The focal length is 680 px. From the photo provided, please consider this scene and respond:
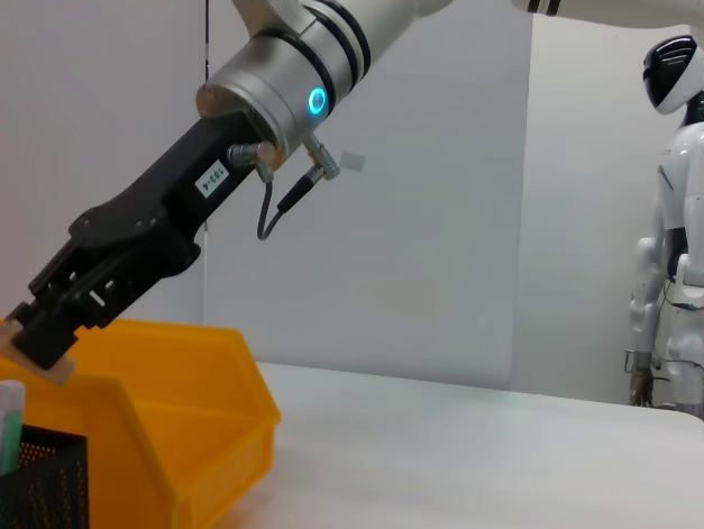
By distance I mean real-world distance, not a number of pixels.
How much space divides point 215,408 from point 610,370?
2.12 meters

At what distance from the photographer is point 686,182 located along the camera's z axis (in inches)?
71.42

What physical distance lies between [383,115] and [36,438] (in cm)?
57.9

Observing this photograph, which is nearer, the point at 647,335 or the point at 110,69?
the point at 110,69

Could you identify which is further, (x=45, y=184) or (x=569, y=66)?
(x=569, y=66)

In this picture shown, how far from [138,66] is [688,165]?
152.7cm

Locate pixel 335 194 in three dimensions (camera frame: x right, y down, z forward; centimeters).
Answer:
(-2.0, -8.5, 82.9)

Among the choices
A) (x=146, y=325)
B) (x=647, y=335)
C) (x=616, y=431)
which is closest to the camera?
(x=146, y=325)

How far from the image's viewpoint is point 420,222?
31.80 inches

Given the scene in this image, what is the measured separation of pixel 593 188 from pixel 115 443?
2.18 meters

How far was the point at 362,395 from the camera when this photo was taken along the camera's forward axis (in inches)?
29.43

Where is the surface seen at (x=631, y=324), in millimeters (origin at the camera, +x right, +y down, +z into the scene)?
(904, 193, 2244)

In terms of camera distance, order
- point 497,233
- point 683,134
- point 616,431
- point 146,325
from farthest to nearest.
1. point 683,134
2. point 497,233
3. point 616,431
4. point 146,325

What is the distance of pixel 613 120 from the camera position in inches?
89.61

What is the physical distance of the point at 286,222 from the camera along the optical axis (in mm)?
847

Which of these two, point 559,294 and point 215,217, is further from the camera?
point 559,294

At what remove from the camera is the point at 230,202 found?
862 millimetres

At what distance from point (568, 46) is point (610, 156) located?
0.39 m

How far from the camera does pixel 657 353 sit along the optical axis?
2.21 meters

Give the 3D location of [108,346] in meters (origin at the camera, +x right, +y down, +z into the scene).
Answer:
(-0.182, 0.061, 0.511)

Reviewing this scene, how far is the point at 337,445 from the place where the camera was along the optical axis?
602mm

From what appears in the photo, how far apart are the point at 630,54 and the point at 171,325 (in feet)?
7.08

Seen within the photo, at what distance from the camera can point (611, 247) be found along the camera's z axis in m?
2.31
